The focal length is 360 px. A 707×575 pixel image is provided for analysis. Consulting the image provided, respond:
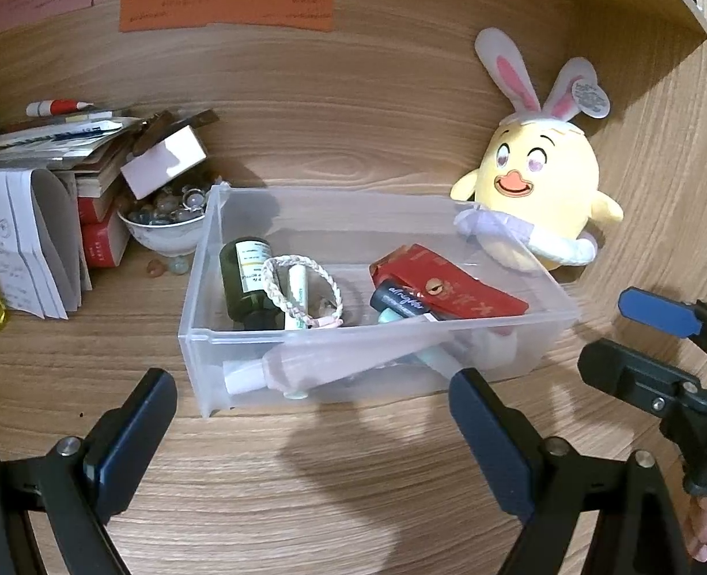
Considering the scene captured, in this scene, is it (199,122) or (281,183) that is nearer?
(199,122)

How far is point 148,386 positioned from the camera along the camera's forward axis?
3.20 inches

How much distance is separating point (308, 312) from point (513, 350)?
0.483ft

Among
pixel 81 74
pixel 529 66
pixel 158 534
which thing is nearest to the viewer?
pixel 158 534

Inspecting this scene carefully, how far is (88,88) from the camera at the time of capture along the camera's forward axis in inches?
9.25

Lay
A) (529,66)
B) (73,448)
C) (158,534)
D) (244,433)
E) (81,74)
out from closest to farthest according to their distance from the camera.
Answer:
(73,448)
(158,534)
(244,433)
(81,74)
(529,66)

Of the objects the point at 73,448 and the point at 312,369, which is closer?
the point at 73,448

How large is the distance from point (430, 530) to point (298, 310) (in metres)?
0.16

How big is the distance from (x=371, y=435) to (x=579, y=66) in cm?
45.9

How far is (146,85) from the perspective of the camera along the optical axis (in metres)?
0.26

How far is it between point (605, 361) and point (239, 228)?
27.9cm

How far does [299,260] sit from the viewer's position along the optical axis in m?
0.26

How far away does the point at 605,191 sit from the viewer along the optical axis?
33.8cm

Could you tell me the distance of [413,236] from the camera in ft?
1.12

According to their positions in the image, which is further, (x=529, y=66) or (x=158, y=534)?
(x=529, y=66)

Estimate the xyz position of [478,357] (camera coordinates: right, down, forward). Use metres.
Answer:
(0.083, 0.046, 0.221)

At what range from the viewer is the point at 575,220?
1.008 feet

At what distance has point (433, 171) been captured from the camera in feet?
1.38

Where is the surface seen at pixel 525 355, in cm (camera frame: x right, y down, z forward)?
(12.9, 5.1, 23.9)

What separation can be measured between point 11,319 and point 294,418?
0.869ft

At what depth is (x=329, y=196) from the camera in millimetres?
290

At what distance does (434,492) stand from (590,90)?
436mm

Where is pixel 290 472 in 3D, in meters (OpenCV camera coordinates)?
(-0.033, 0.107, 0.181)
